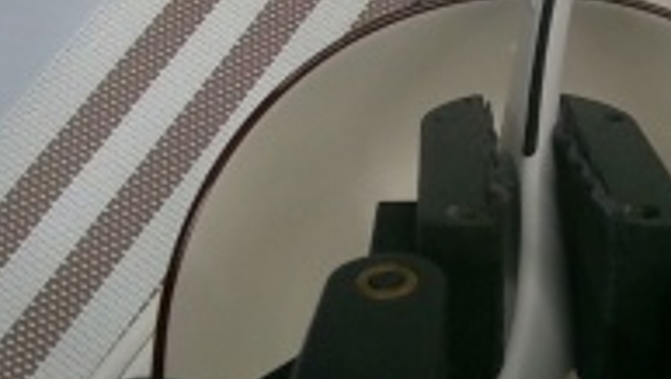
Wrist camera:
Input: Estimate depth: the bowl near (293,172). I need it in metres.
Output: ~0.129 m.
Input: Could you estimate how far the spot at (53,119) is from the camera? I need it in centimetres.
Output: ~20.4 cm.
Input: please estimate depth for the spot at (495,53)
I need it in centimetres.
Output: ~11.7 cm.
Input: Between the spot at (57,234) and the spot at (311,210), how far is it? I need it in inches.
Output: ~3.5 in.
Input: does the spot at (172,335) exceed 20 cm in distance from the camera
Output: No.
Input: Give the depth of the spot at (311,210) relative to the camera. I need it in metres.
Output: ~0.134 m.
